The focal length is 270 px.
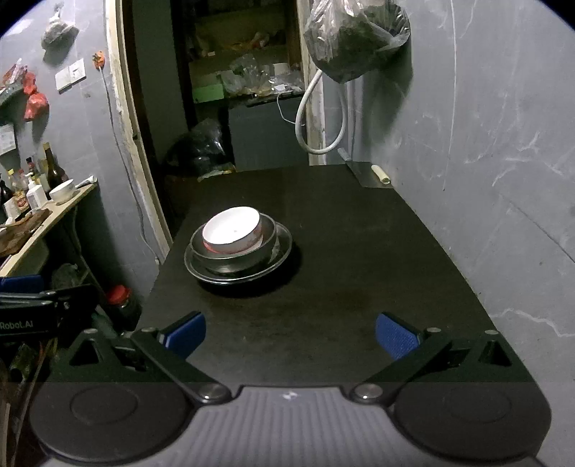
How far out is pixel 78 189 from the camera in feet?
2.829

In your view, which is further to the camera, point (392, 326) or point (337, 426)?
point (392, 326)

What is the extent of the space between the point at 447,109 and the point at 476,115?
0.073 metres

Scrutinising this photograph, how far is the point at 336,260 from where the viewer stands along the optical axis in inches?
15.98

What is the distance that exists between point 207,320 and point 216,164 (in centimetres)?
172.9

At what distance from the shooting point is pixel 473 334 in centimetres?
26.6

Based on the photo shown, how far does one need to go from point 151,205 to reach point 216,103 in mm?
1283

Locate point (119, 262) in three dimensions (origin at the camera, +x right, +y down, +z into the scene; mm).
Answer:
(-909, 62, 1189)

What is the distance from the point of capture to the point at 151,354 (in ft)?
0.227

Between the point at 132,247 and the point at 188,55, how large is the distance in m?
1.623

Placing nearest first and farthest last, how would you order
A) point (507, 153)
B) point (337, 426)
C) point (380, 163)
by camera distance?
point (337, 426) → point (507, 153) → point (380, 163)

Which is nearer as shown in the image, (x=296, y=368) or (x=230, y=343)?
(x=296, y=368)

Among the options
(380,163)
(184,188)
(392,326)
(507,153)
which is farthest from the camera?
(184,188)

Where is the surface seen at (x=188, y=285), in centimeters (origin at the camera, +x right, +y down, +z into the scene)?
(-15.9, 5.4, 38.4)

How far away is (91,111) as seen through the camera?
73.8 centimetres

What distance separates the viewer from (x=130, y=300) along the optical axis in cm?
119.3

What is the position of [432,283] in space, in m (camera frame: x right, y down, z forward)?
(0.203, 0.047, 0.346)

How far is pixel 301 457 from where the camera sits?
1.40 inches

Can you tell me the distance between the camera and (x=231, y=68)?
174.3 cm

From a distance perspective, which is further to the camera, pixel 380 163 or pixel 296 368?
pixel 380 163

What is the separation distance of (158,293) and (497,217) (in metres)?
0.498

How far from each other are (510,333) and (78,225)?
1.582m

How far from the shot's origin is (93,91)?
0.691 meters
